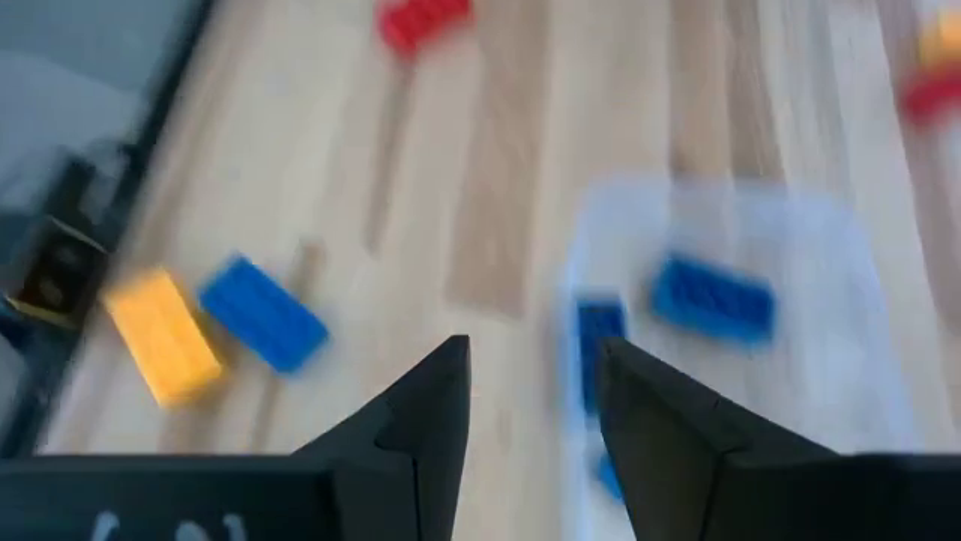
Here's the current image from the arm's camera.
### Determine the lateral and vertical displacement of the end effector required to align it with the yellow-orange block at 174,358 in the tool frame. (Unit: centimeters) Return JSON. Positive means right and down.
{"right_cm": -16, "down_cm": 7}

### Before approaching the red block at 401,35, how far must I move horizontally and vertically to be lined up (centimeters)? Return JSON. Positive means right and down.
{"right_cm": -7, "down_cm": -9}

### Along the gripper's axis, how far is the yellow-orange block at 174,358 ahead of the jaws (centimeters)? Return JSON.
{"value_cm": 11}

